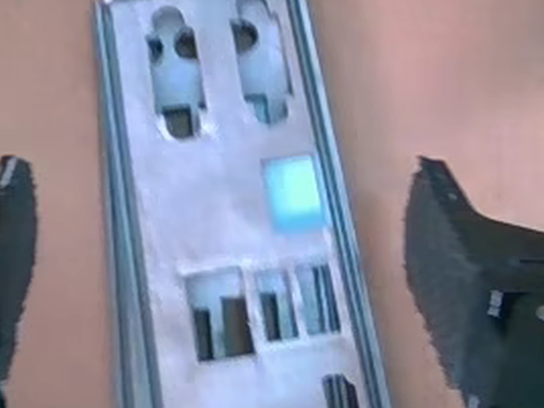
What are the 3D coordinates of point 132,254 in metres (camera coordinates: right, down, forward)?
(-0.037, 0.013, 0.230)

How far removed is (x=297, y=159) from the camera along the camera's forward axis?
0.233 metres

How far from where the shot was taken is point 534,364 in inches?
4.51

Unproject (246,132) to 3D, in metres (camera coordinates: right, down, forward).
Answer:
(-0.007, -0.019, 0.235)

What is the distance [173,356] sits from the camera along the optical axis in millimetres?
222

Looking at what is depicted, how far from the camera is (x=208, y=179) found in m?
0.232

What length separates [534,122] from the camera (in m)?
0.250

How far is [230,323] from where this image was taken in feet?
0.735

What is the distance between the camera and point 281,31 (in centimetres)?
24.1

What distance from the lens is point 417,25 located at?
257mm

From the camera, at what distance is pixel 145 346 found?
0.738ft
